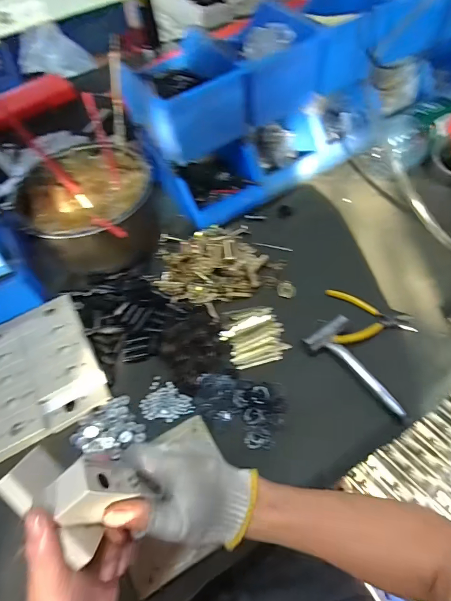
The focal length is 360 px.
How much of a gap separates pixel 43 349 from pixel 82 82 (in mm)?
846

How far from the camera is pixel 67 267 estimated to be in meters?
0.663

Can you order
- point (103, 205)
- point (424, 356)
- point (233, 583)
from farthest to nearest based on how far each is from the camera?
point (103, 205) → point (424, 356) → point (233, 583)

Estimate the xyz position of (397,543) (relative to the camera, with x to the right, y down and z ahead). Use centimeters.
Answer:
(16.2, 22.9, 33.8)

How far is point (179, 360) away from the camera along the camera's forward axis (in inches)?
21.89

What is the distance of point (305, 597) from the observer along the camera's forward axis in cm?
48.7

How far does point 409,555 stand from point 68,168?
75.7cm

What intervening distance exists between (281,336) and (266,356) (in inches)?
1.68

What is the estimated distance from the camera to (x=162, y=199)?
690 millimetres

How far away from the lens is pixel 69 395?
1.767ft

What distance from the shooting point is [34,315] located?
2.014 feet

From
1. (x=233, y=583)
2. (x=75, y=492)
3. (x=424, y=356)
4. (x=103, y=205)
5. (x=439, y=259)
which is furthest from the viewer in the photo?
(x=103, y=205)

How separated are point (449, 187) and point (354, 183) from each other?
17.7 cm

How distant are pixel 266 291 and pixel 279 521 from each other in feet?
1.175

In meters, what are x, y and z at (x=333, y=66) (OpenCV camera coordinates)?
(0.192, -0.416, 0.637)

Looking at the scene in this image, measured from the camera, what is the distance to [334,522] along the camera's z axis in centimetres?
35.4

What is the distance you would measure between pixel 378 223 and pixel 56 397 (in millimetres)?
638

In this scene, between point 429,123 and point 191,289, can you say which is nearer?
point 191,289

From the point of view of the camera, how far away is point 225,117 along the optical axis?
1.951 ft

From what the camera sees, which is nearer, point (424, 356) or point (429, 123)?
point (424, 356)

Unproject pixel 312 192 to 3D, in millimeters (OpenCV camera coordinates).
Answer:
(181, -224, 745)

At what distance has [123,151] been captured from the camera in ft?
2.208

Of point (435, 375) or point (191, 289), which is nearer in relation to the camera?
point (435, 375)
